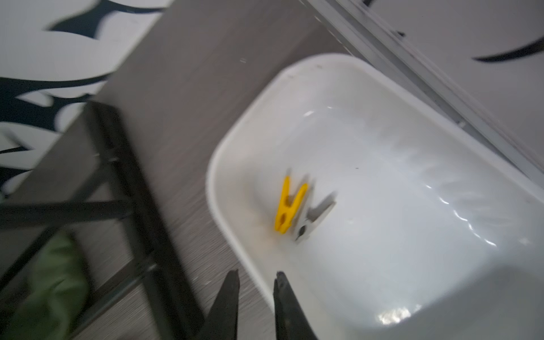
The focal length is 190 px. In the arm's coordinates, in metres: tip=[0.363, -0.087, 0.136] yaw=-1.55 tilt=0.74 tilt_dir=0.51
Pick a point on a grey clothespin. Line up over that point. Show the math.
Grey clothespin: pixel (318, 223)
Going straight down, the gripper lands at: (306, 242)
Offset right in the picture ≈ 0.012 m
Offset up in the picture ≈ 0.019 m
Picture right, in the arm's axes = (cos(yaw), sin(yaw)) = (cos(-1.55), sin(-1.55)) = (0.021, -1.000)
Picture up, in the arm's axes = (-sin(yaw), cos(yaw)) = (1.000, 0.021)
Move = offset right × picture right + offset up × picture up = 0.012 × (0.021, -1.000) + 0.019 × (1.000, 0.021) = (0.019, -0.012) m
Goal = tip + move = (0.363, -0.087) + (0.019, -0.012) = (0.382, -0.099) m
Length of the move = √(0.019² + (-0.012)²) = 0.022 m
Already lined up (within 0.02 m)? 0.022 ≥ 0.02, so no
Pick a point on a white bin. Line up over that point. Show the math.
White bin: pixel (383, 182)
Going straight down, the gripper lands at: (306, 242)
Offset right in the picture ≈ 0.073 m
Offset up in the picture ≈ 0.055 m
Picture right, in the arm's axes = (cos(yaw), sin(yaw)) = (cos(-1.55), sin(-1.55)) = (0.021, -1.000)
Picture up, in the arm's axes = (-sin(yaw), cos(yaw)) = (1.000, 0.021)
Move = offset right × picture right + offset up × picture up = 0.073 × (0.021, -1.000) + 0.055 × (1.000, 0.021) = (0.057, -0.072) m
Goal = tip + move = (0.363, -0.087) + (0.057, -0.072) = (0.420, -0.159) m
Length of the move = √(0.057² + (-0.072)²) = 0.092 m
Already lined up (within 0.02 m)? 0.092 ≥ 0.02, so no
